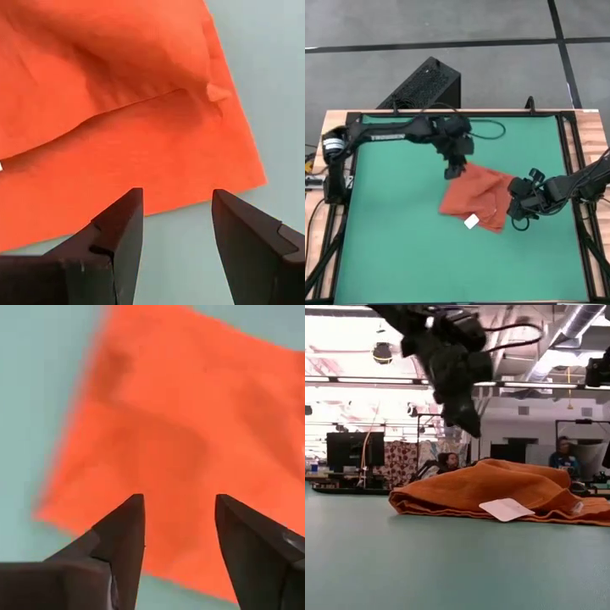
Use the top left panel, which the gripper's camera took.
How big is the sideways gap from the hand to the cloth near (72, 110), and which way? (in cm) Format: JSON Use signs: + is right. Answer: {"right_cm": -6.2}
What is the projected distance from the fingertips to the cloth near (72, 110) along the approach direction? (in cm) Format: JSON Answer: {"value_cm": 8.1}
